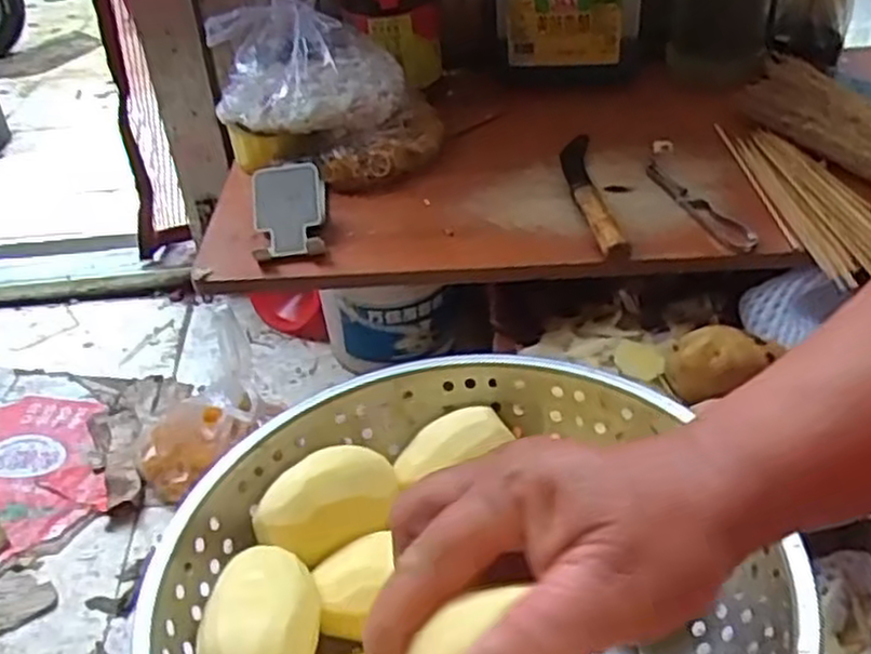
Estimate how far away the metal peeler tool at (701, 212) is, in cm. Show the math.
Edges: (645, 169), (754, 249)
Actual size across the line of sight ≈ 12.7 cm
Apparent size = √((754 − 645)² + (249 − 169)²) = 135 px
Focal length ≈ 820 px
Distance = focal length × actual size ÷ apparent size = 820 × 12.7 ÷ 135 = 77.1 cm
